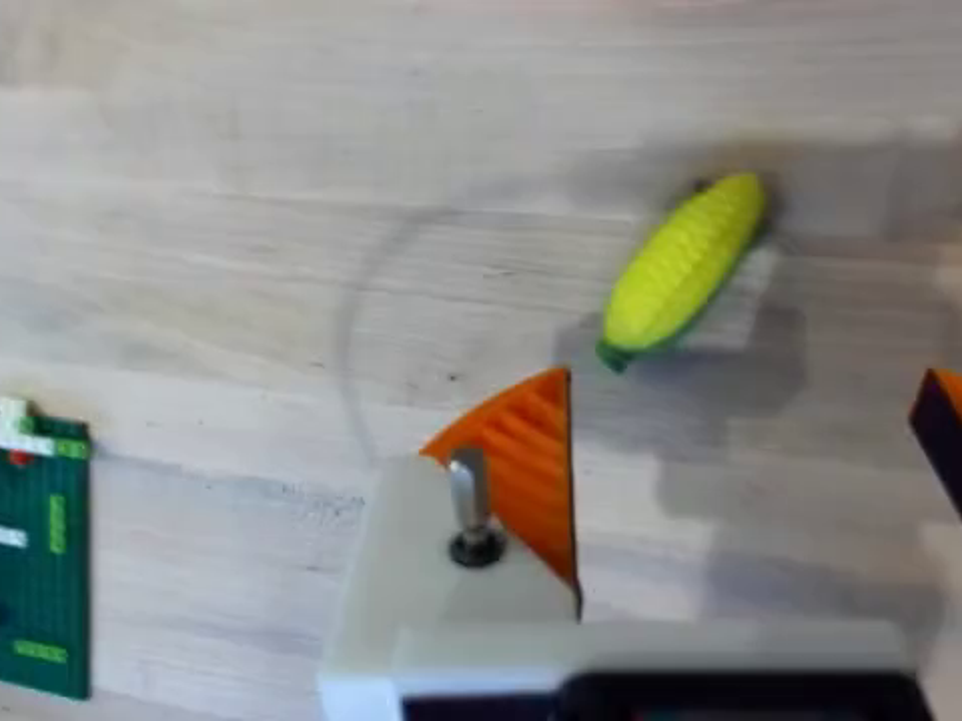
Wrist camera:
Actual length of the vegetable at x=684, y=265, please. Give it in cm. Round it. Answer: Probably 9 cm.
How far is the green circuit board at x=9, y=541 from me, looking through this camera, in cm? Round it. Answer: Depth: 40 cm.
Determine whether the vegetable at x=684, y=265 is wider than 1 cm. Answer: Yes.
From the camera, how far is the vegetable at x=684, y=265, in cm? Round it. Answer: Roughly 28 cm.
